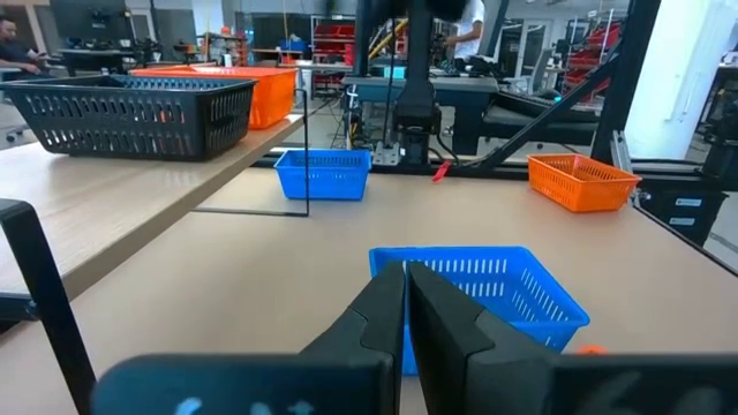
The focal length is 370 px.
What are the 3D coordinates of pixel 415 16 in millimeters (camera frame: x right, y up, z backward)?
(75, 337, -641)

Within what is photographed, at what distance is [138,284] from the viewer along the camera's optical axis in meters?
0.372

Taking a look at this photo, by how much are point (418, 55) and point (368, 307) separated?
67.0 cm

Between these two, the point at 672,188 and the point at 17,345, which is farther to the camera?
the point at 672,188

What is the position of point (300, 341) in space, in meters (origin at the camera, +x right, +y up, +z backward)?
(-0.060, -0.108, -0.310)

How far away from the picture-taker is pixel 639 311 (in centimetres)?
36.7

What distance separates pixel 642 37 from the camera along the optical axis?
0.647m

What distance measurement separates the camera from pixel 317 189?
0.610m

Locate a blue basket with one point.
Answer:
[484, 287]

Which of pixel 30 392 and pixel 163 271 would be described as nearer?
pixel 30 392

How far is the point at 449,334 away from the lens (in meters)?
0.066

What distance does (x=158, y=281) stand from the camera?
0.378m

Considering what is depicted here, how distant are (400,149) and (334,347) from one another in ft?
2.334

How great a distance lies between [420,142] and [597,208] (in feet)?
1.085

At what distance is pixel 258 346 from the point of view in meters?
0.302

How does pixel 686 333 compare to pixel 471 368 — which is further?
pixel 686 333

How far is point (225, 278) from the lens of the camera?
39.4 cm

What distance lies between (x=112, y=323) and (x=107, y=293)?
51 mm
